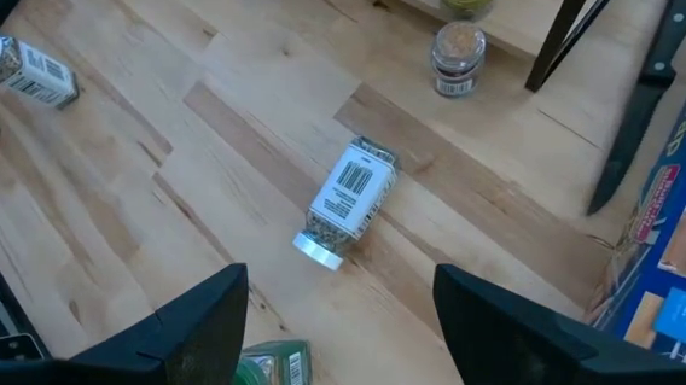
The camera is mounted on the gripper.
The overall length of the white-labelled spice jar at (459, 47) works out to 0.062 metres.
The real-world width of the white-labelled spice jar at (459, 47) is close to 0.038 metres.
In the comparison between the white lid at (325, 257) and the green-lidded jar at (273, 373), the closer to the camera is the green-lidded jar.
